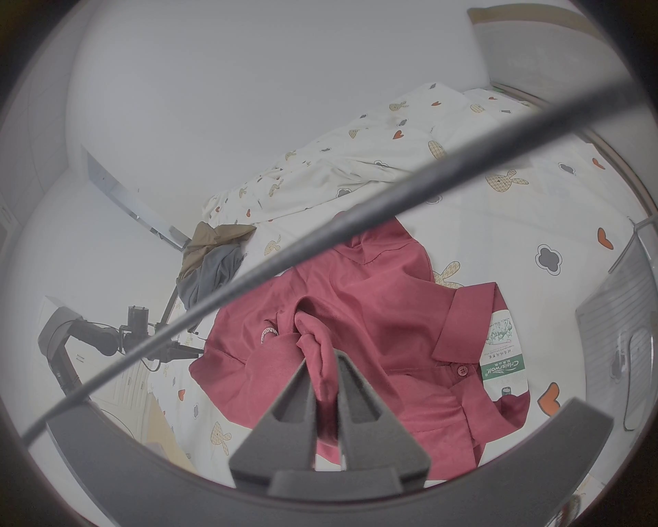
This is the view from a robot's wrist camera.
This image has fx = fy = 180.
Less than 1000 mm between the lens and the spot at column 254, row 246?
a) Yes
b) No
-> a
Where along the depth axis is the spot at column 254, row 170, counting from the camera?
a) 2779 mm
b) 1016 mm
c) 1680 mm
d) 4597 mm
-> b
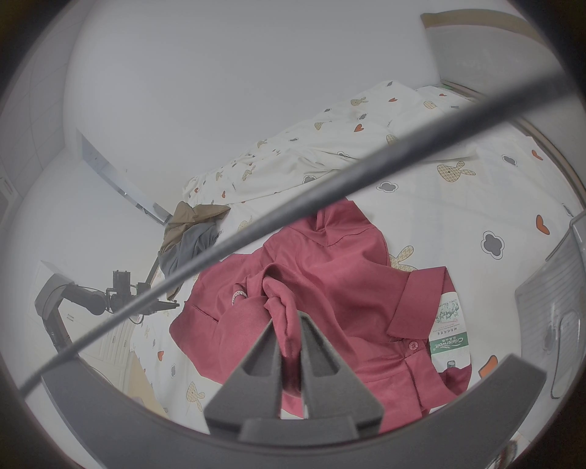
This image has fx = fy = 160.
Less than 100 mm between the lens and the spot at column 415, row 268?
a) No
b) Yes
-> a
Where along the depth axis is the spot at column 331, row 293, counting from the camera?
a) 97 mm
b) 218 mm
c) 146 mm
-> b
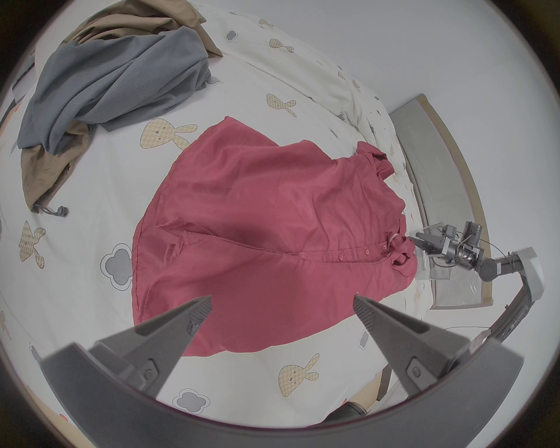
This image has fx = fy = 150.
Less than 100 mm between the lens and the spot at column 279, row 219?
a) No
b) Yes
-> a
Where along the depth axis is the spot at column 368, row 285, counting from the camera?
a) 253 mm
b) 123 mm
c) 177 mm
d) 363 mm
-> a
